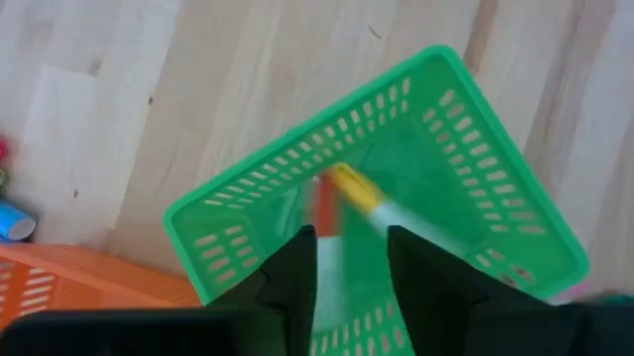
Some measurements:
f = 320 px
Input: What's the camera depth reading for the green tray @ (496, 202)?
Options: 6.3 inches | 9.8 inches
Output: 6.3 inches
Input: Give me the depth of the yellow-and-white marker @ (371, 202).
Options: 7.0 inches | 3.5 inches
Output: 7.0 inches
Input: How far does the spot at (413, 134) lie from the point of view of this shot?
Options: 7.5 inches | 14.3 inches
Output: 7.5 inches
